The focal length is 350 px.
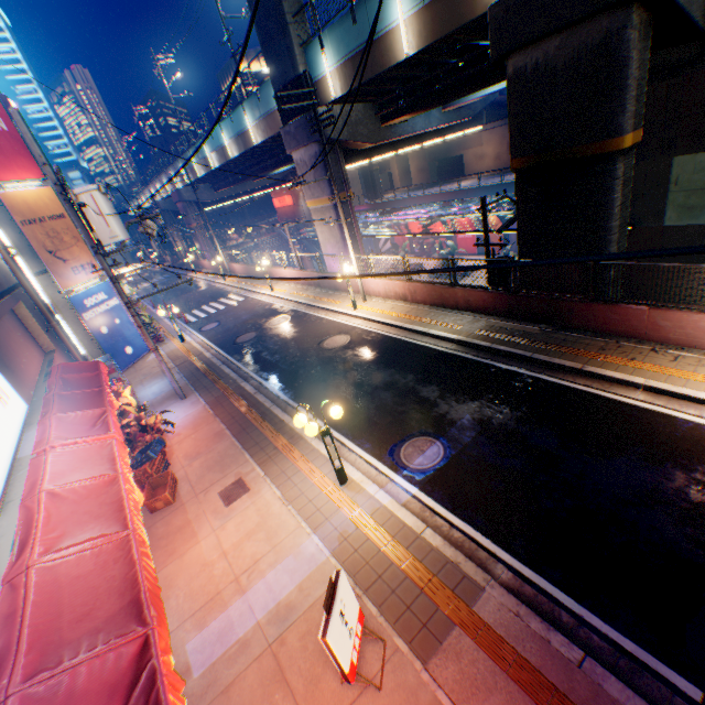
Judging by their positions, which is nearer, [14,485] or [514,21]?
[14,485]

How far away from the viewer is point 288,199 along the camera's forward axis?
187ft

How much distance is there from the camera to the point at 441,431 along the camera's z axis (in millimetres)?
9180

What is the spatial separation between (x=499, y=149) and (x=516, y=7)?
166ft

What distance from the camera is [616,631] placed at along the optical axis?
4914 millimetres

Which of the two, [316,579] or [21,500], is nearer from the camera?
[21,500]

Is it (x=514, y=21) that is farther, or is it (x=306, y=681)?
(x=514, y=21)

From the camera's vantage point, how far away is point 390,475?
835cm

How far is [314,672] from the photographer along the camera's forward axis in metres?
5.23

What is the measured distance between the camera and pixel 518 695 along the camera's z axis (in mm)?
4469

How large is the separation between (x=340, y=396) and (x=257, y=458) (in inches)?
133

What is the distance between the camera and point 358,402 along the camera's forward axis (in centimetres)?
1123

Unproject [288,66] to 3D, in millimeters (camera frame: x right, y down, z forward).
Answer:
(-3288, -14584, 17984)

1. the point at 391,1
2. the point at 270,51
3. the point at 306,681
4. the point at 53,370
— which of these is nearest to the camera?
the point at 306,681

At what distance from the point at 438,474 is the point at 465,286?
323 inches

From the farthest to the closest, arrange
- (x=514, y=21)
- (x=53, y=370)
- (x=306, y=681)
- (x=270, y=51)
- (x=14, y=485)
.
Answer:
1. (x=270, y=51)
2. (x=514, y=21)
3. (x=53, y=370)
4. (x=306, y=681)
5. (x=14, y=485)

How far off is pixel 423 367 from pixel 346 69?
14.3m

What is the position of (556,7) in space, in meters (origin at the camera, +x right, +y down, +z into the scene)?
(5.29, -8.93, 9.12)

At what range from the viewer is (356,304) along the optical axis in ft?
58.5

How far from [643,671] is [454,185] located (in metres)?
56.8

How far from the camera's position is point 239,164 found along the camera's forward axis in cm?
3372

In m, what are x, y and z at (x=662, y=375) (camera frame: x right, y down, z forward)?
(7.55, 0.55, 8.59)

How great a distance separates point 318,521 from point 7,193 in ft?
60.5
